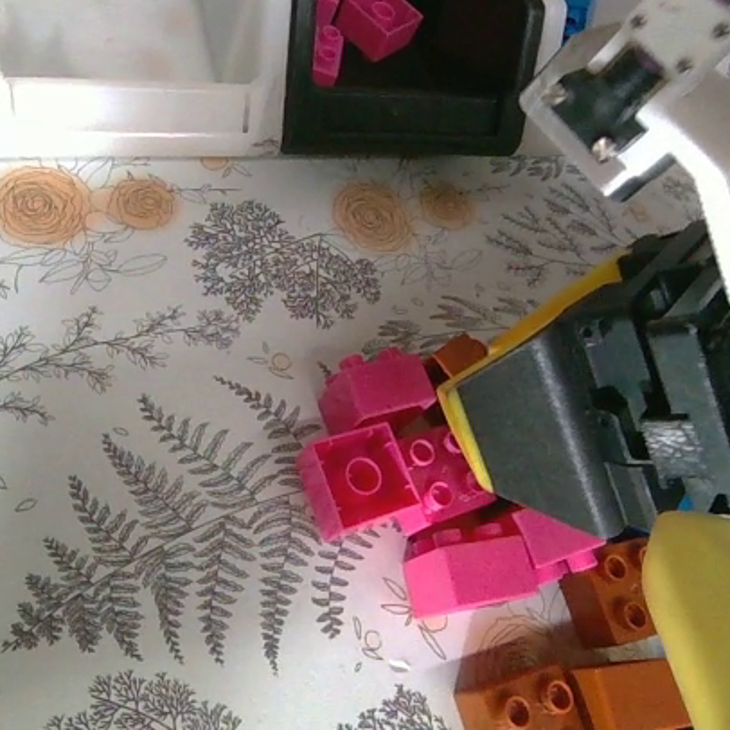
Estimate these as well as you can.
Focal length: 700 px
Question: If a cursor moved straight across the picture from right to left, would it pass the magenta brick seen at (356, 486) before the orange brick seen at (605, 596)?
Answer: no

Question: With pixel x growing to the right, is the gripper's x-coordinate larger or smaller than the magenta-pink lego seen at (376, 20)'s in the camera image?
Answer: smaller

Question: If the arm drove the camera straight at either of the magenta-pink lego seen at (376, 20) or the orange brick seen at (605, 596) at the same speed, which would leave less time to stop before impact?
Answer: the orange brick

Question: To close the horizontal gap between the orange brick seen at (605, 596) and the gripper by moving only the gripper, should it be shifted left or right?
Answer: right

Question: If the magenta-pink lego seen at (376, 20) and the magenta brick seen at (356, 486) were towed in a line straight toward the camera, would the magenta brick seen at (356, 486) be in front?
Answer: yes

